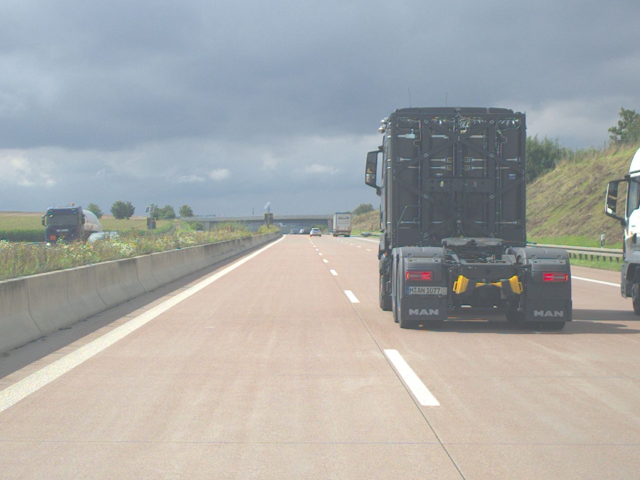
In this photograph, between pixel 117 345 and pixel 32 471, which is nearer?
pixel 32 471

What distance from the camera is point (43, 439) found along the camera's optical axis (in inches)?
432

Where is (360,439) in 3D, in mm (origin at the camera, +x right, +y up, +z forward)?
(295, -1430, 11359)

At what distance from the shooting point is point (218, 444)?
10962 mm

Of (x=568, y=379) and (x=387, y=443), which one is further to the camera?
(x=568, y=379)

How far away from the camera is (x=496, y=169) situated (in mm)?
25763

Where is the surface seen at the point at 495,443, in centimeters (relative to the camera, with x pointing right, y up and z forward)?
(125, -144, 1119)

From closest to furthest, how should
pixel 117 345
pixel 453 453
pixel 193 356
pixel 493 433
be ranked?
pixel 453 453 → pixel 493 433 → pixel 193 356 → pixel 117 345

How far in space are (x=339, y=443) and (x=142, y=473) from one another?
1.86 metres

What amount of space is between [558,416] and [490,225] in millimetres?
13075

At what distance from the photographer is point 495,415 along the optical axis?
12742mm

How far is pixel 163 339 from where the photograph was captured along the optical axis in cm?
2066

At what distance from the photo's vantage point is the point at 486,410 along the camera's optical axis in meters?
13.2

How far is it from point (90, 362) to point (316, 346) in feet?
12.2

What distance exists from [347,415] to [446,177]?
13359mm

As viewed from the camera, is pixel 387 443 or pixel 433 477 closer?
pixel 433 477

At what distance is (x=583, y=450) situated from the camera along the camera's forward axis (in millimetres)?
10828

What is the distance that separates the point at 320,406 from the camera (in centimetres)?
1345

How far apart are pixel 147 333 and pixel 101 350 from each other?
10.1ft

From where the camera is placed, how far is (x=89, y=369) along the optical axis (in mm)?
16576

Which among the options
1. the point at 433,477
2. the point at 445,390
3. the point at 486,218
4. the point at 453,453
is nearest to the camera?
the point at 433,477

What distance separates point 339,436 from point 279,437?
0.44 metres

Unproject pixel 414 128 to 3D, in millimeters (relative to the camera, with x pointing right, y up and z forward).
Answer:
(1545, 1814, 25761)
